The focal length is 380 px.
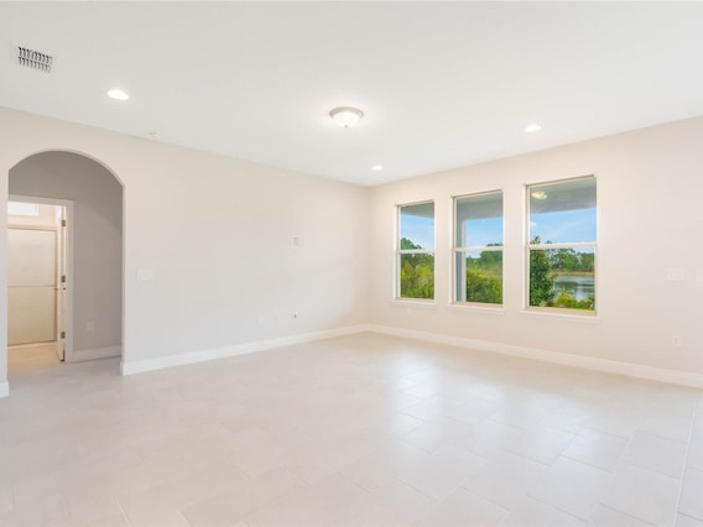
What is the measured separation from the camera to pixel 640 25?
2380mm

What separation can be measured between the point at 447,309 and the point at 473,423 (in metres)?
3.13

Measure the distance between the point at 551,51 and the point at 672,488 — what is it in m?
2.84

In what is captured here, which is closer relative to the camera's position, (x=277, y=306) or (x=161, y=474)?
(x=161, y=474)

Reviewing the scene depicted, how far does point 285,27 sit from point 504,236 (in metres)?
4.04

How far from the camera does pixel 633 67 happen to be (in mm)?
2871

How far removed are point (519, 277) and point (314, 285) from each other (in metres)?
3.12

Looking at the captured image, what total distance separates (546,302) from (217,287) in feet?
14.5

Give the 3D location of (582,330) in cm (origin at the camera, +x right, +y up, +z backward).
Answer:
(281, -82, -456)

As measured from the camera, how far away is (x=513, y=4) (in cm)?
221

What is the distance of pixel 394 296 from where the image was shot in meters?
6.79

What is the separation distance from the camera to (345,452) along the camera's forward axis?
2507 millimetres

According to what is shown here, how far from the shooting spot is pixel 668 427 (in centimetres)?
284

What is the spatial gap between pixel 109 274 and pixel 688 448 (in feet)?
20.8

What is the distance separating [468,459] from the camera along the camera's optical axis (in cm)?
240

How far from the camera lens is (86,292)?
5102 millimetres

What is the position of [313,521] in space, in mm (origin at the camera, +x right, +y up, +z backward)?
(-182, -1246, -1831)

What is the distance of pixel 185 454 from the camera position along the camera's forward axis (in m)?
2.49

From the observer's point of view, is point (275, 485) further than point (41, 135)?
No

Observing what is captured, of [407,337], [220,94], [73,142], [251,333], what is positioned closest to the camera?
[220,94]

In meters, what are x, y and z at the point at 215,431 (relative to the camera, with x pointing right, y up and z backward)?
(-1.01, -1.25, -2.84)

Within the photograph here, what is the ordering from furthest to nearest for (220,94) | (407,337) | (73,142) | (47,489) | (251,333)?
1. (407,337)
2. (251,333)
3. (73,142)
4. (220,94)
5. (47,489)

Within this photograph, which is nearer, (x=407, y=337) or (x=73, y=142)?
(x=73, y=142)
